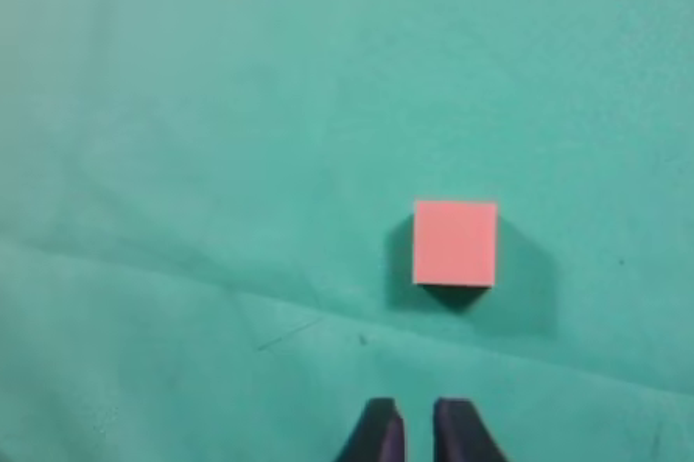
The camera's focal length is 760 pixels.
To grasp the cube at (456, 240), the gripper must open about 3.5 cm.
